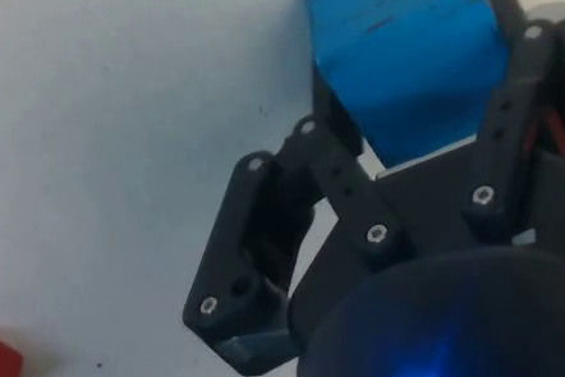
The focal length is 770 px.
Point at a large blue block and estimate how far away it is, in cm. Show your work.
Position in the image: (396, 84)
Opposite edges: (334, 89), (487, 3)
Size in the image = sqrt((487 - 334)^2 + (89 - 3)^2) = 176 px
True size ≈ 4.7 cm
Depth = focal length * true size / size in the image = 770 * 4.7 / 176 = 20.6 cm
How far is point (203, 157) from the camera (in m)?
0.296
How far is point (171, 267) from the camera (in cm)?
32.8
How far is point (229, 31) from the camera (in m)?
0.265
